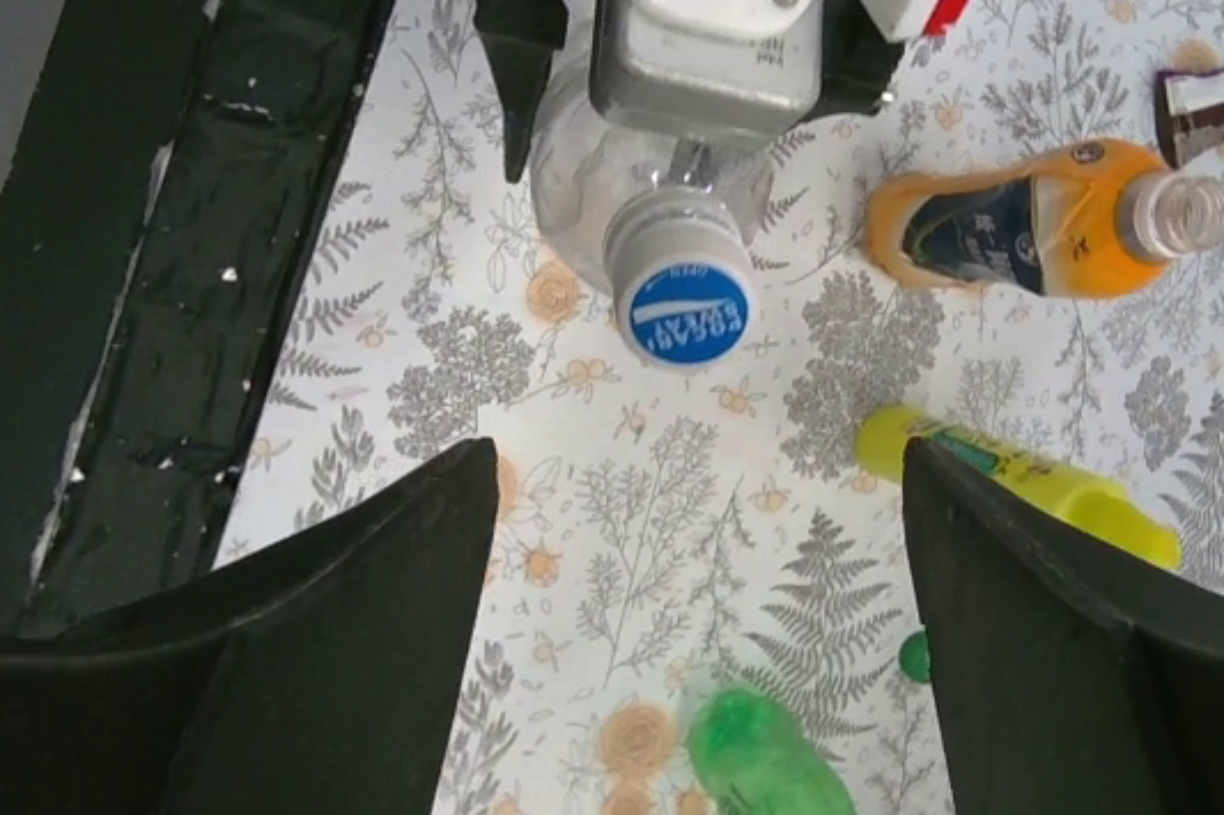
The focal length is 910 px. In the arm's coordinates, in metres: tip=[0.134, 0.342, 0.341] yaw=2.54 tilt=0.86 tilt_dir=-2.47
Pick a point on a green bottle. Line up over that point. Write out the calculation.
Green bottle: pixel (775, 790)
Where the gripper would land: (499, 341)
Offset right in the picture ≈ 0.116 m
Offset up in the picture ≈ -0.209 m
Picture right, in the arm's axes = (cos(yaw), sin(yaw)) = (cos(2.54), sin(2.54)) = (-0.824, 0.566)
Picture up, in the arm's axes = (-sin(yaw), cos(yaw)) = (-0.566, -0.824)
Move = offset right × picture right + offset up × picture up = 0.116 × (-0.824, 0.566) + (-0.209) × (-0.566, -0.824) = (0.023, 0.238) m
New position = tip + move = (0.134, 0.342) + (0.023, 0.238) = (0.157, 0.580) m
Length of the move = √(0.023² + 0.238²) = 0.239 m
Lined up before the move (within 0.02 m)? 0.239 ≥ 0.02, so no
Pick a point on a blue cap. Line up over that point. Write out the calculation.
Blue cap: pixel (683, 304)
Where the gripper would land: (499, 341)
Offset right in the picture ≈ 0.008 m
Offset up in the picture ≈ 0.025 m
Picture right, in the arm's axes = (cos(yaw), sin(yaw)) = (cos(2.54), sin(2.54)) = (-0.824, 0.566)
Picture up, in the arm's axes = (-sin(yaw), cos(yaw)) = (-0.566, -0.824)
Move = offset right × picture right + offset up × picture up = 0.008 × (-0.824, 0.566) + 0.025 × (-0.566, -0.824) = (-0.021, -0.016) m
New position = tip + move = (0.134, 0.342) + (-0.021, -0.016) = (0.113, 0.326) m
Length of the move = √((-0.021)² + (-0.016)²) = 0.026 m
Lined up before the move (within 0.02 m)? 0.026 ≥ 0.02, so no
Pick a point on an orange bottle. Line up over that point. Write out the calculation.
Orange bottle: pixel (1016, 228)
Where the gripper would land: (499, 341)
Offset right in the picture ≈ 0.203 m
Offset up in the picture ≈ 0.054 m
Picture right, in the arm's axes = (cos(yaw), sin(yaw)) = (cos(2.54), sin(2.54)) = (-0.824, 0.566)
Picture up, in the arm's axes = (-sin(yaw), cos(yaw)) = (-0.566, -0.824)
Move = offset right × picture right + offset up × picture up = 0.203 × (-0.824, 0.566) + 0.054 × (-0.566, -0.824) = (-0.198, 0.070) m
New position = tip + move = (0.134, 0.342) + (-0.198, 0.070) = (-0.064, 0.412) m
Length of the move = √((-0.198)² + 0.070²) = 0.210 m
Lined up before the move (within 0.02 m)? 0.210 ≥ 0.02, so no
